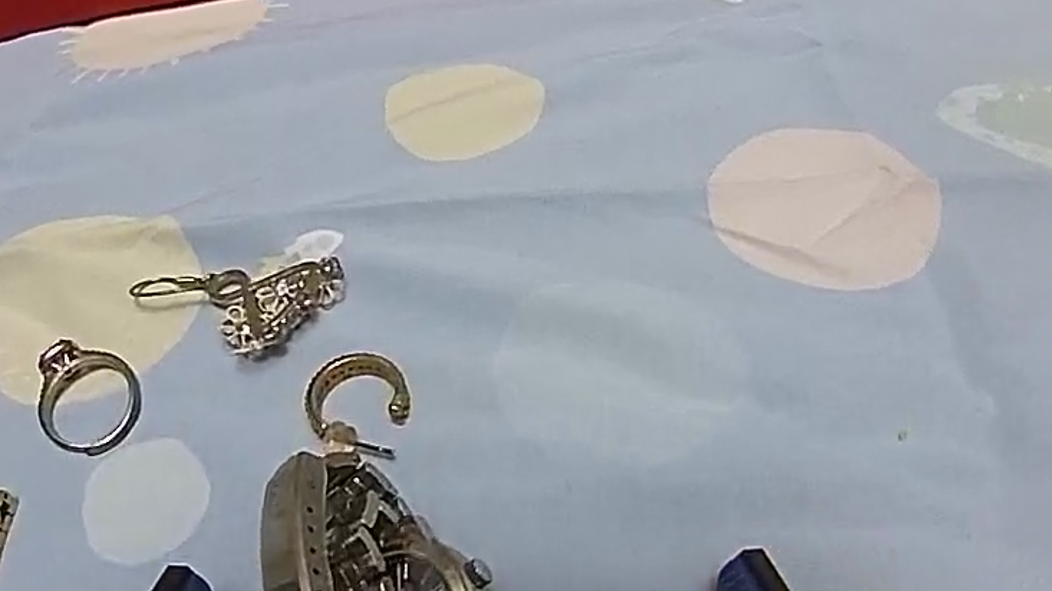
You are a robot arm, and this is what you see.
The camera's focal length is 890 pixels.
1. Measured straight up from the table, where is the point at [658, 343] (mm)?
~0 mm
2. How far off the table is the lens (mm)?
~122 mm
